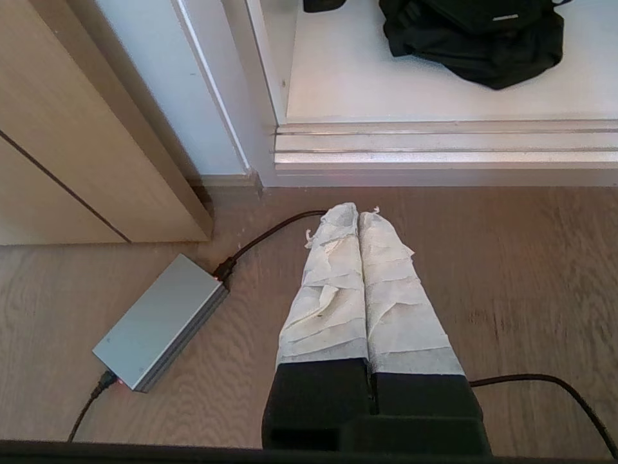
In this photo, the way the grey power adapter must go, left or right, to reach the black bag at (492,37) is right.
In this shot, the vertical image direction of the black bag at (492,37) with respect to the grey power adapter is up.
